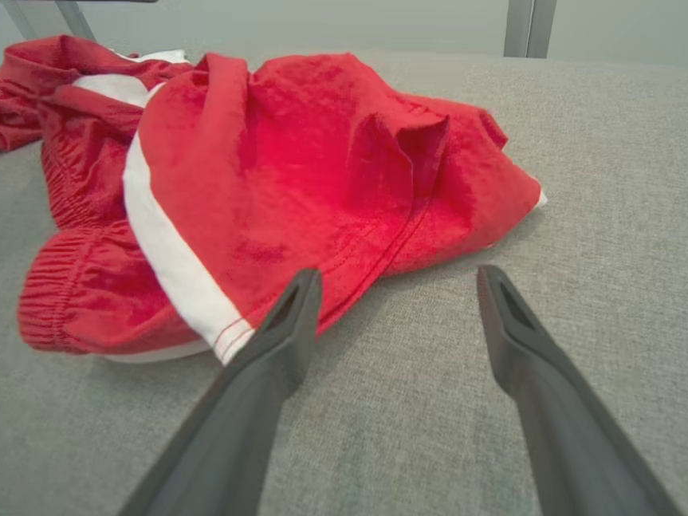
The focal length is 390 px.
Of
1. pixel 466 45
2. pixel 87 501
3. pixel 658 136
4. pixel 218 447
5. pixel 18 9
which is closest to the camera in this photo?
pixel 218 447

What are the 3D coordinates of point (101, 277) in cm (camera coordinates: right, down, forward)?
(-8.4, 0.7, 14.5)

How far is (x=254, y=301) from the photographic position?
0.145m

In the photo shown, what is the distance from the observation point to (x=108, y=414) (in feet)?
0.535

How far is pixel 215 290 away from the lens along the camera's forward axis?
0.142 metres

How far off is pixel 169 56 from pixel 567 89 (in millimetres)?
370

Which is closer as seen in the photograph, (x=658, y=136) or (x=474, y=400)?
(x=474, y=400)

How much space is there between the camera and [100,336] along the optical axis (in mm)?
134

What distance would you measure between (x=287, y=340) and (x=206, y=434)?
0.024m

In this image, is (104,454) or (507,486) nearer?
(507,486)

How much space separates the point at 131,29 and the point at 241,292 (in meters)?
0.911

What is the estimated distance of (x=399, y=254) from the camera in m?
0.161

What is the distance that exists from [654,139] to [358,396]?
0.740 feet

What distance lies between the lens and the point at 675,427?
0.116 meters

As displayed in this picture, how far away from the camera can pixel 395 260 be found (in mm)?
161

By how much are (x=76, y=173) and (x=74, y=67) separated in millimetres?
174

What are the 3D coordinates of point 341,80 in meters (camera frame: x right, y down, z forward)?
(-0.001, -0.079, 0.173)

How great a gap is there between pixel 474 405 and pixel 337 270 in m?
0.070

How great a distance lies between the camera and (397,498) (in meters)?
0.123

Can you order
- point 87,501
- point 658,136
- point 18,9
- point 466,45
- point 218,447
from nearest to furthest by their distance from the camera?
point 218,447 < point 87,501 < point 658,136 < point 466,45 < point 18,9

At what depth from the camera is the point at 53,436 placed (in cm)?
16.2

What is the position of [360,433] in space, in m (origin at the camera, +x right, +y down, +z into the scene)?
(0.006, 0.061, 0.137)
